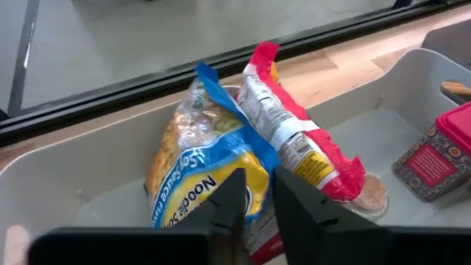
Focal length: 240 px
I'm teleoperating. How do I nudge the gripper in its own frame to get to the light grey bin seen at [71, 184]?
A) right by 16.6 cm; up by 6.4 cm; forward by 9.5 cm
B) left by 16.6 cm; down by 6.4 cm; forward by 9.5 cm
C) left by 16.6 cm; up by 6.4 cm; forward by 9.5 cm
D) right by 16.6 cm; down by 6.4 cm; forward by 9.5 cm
B
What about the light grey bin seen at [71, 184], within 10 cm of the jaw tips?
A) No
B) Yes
A
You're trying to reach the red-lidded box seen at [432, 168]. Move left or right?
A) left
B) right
B
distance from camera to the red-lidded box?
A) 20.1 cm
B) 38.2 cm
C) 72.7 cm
A
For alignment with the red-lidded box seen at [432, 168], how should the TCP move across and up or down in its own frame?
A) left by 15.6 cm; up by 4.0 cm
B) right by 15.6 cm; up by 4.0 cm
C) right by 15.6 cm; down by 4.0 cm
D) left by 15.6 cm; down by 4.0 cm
C
